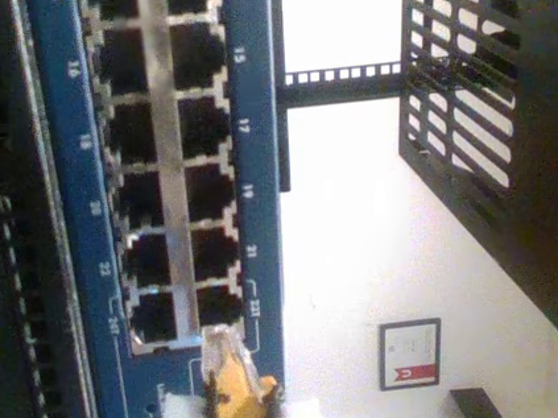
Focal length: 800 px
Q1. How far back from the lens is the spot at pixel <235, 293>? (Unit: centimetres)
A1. 17.6 centimetres.

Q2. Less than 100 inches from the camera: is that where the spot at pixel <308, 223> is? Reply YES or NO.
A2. NO.

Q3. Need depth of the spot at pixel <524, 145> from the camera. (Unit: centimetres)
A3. 40.9 centimetres.

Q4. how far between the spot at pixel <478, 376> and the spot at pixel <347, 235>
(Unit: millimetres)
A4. 1575 millimetres.

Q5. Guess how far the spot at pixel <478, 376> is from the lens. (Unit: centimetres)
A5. 552.9 centimetres.

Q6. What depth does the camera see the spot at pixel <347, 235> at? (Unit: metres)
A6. 4.762 metres.

